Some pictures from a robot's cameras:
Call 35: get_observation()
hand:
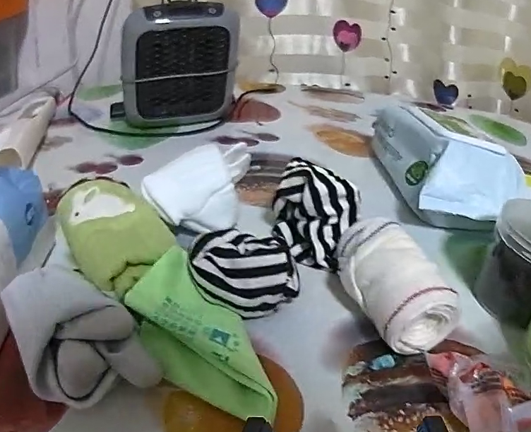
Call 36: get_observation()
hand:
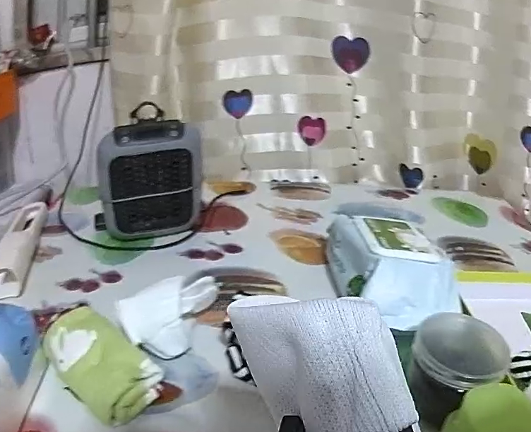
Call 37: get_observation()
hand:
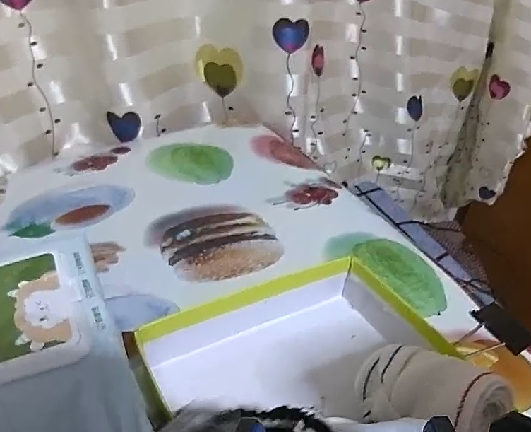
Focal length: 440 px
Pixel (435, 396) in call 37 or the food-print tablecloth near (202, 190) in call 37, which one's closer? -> pixel (435, 396) in call 37
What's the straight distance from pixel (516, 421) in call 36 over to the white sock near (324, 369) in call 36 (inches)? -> 7.1
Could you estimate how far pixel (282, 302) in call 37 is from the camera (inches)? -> 10.5
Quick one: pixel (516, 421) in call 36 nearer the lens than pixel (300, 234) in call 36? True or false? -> true
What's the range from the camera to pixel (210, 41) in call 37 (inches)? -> 20.9
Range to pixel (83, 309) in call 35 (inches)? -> 7.0
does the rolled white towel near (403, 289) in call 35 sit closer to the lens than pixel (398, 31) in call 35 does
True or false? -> true
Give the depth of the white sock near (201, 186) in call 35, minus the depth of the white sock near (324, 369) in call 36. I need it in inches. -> 6.9
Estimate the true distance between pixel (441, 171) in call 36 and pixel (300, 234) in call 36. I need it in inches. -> 13.9
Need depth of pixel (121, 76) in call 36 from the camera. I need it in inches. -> 24.6
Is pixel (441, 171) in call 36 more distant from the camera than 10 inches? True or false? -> true
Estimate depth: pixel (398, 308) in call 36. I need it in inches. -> 13.0
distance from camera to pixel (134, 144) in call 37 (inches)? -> 19.5
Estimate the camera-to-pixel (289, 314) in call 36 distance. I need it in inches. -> 4.3
